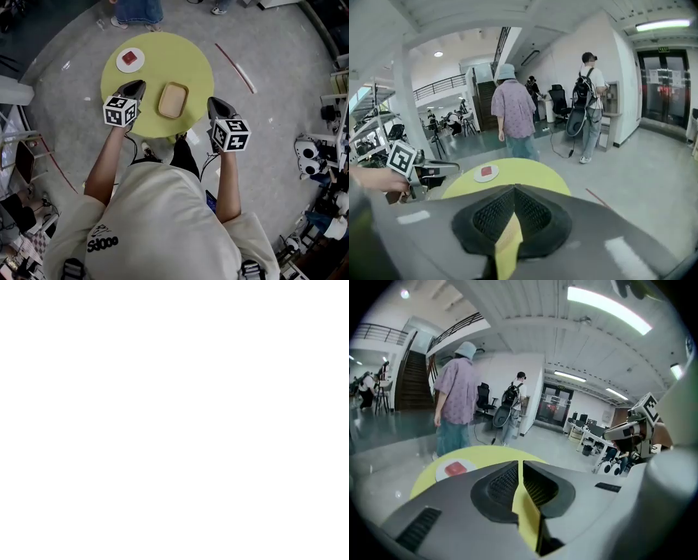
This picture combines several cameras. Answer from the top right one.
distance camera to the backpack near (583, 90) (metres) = 1.19
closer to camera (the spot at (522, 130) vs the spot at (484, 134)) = spot at (522, 130)
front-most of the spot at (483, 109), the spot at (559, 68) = spot at (559, 68)
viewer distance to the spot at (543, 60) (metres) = 2.87
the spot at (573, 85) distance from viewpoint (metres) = 2.25
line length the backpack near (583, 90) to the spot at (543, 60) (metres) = 2.74
